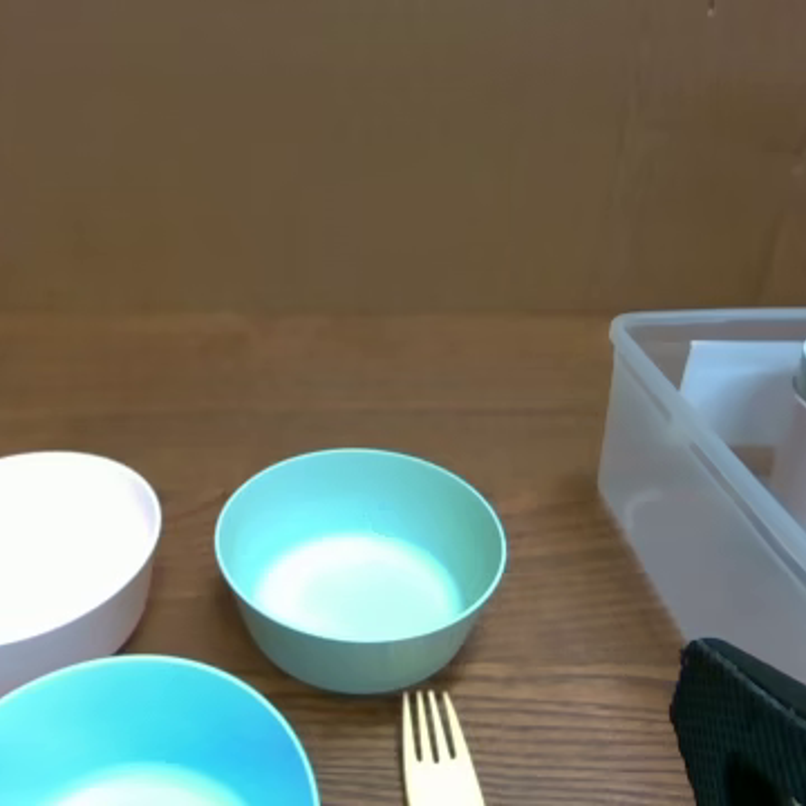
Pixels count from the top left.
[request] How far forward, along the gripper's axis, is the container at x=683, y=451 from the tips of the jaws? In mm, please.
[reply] Approximately 185 mm.
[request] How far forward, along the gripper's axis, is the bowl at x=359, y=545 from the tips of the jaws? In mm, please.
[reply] Approximately 217 mm.
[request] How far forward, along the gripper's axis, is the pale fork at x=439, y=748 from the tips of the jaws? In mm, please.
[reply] Approximately 111 mm.
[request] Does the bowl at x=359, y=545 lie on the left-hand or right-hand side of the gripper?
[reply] Looks like right.
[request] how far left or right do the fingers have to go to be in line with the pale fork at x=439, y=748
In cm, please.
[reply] From here, 4.2 cm to the right.
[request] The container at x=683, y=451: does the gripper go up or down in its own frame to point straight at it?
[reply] Go down.
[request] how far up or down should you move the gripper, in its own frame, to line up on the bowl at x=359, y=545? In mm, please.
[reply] The gripper should go 144 mm down.
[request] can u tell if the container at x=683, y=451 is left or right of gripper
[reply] For the container at x=683, y=451, it's right.
